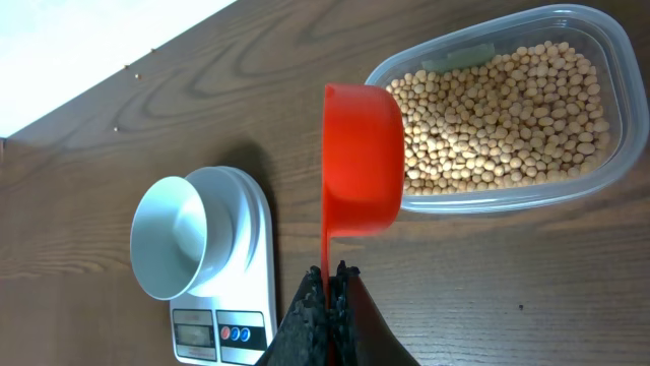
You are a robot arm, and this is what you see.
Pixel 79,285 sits 55 centimeters from the camera.
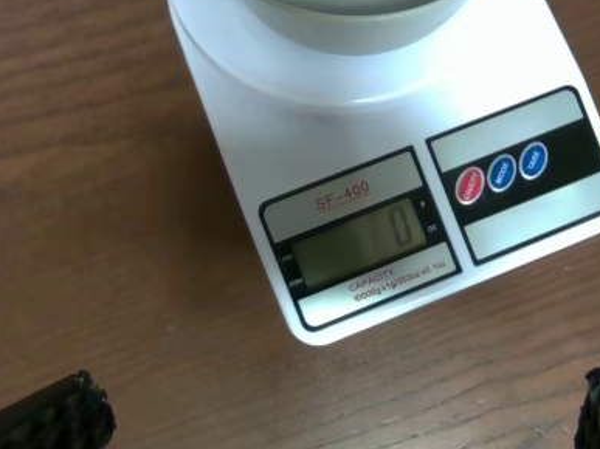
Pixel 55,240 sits 23 centimeters from the camera.
